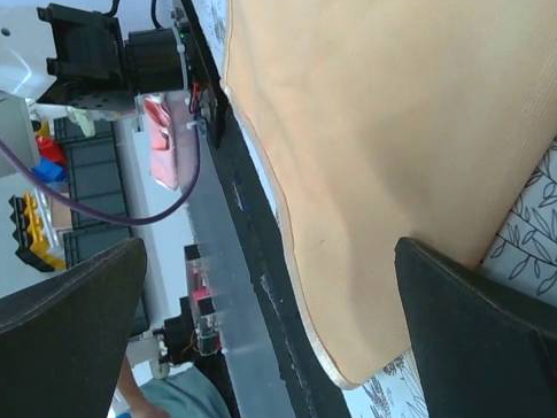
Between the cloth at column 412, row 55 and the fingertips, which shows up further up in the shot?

the cloth at column 412, row 55

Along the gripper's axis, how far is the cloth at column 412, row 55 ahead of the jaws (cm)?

3

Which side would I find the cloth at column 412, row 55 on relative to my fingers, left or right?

right

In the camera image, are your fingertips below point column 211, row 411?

no

